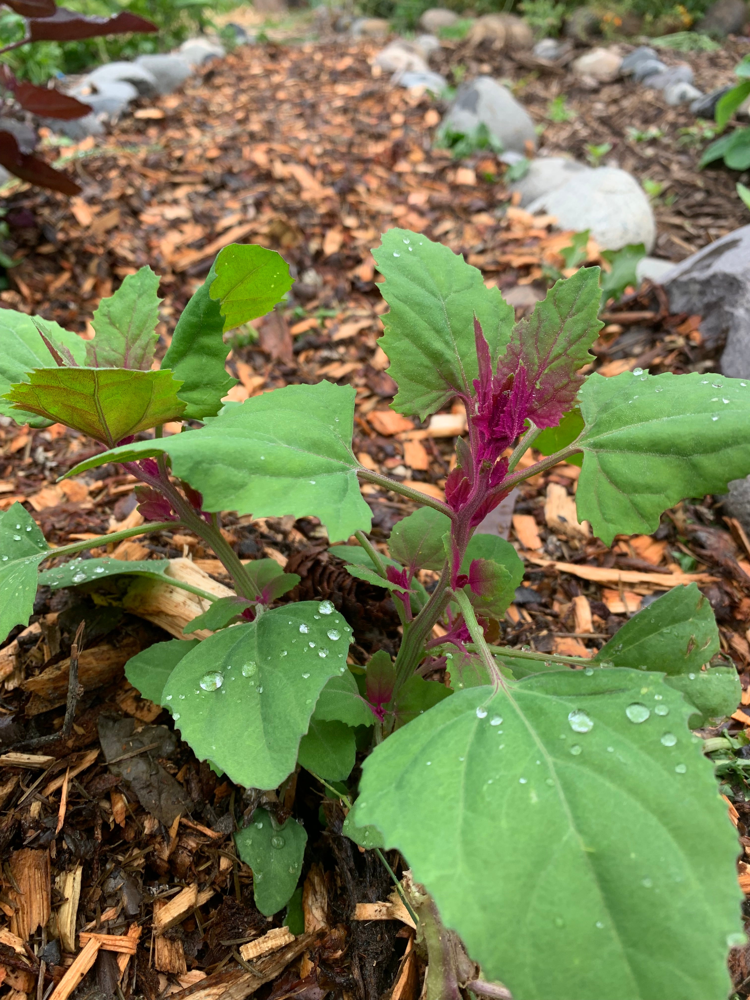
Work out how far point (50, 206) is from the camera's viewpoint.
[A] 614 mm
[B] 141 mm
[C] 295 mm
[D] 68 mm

[A] 614 mm

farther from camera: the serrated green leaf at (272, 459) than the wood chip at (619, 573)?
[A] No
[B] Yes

[A] No

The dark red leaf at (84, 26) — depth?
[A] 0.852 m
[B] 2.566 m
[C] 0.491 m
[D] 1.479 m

[C] 0.491 m

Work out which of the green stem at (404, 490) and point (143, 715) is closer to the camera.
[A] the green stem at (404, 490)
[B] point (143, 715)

[A] the green stem at (404, 490)

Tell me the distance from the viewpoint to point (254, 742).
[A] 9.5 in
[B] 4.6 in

[A] 9.5 in

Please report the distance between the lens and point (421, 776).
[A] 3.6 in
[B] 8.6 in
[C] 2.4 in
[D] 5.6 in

[B] 8.6 in

